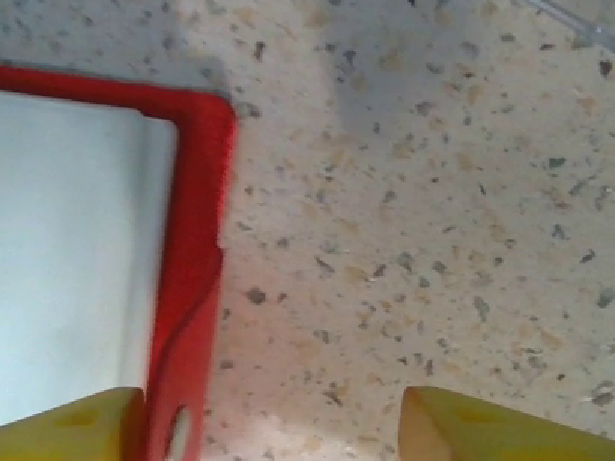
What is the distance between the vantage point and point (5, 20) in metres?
0.128

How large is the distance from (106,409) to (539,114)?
0.082 metres

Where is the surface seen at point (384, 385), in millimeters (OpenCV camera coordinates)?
(14, 29, 112)

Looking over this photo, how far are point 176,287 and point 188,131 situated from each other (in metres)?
0.032

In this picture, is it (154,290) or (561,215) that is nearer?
(561,215)

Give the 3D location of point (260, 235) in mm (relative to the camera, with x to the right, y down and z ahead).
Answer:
(-9, 1, 116)

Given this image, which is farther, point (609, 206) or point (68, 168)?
point (68, 168)

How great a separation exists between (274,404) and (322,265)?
0.030 metres

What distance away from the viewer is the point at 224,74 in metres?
0.114

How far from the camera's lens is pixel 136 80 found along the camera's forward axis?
12.0 centimetres

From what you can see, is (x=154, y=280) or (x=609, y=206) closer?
(x=609, y=206)

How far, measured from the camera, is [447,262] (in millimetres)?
107

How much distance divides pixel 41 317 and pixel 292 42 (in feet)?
0.258

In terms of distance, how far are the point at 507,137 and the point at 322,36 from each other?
1.48 inches

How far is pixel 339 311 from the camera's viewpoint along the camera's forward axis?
0.113 meters

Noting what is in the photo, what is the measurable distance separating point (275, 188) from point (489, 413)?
0.055m

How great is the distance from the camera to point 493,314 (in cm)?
10.5

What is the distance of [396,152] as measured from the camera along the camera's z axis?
0.107 m

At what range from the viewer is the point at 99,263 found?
12.1cm

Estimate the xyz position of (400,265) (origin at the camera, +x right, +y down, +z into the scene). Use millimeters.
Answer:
(17, 6, 109)

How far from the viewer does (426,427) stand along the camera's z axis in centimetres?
8.5
